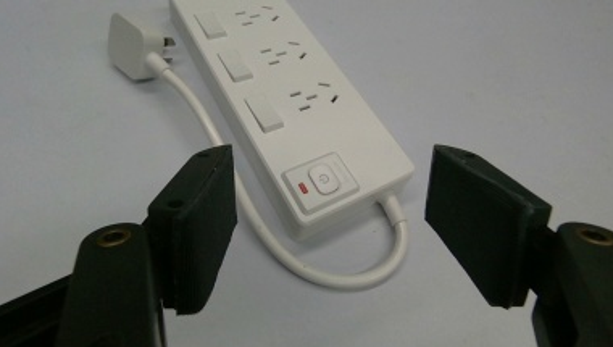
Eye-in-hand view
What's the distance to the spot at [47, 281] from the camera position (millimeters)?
Maybe 174 mm.

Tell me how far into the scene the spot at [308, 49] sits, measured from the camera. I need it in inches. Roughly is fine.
Roughly 10 in.

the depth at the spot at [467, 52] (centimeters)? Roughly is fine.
Estimated at 33 cm.

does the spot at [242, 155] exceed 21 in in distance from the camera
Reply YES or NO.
NO

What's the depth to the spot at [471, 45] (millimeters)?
The camera is 334 mm from the spot at [471, 45].

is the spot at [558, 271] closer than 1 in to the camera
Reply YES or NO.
NO

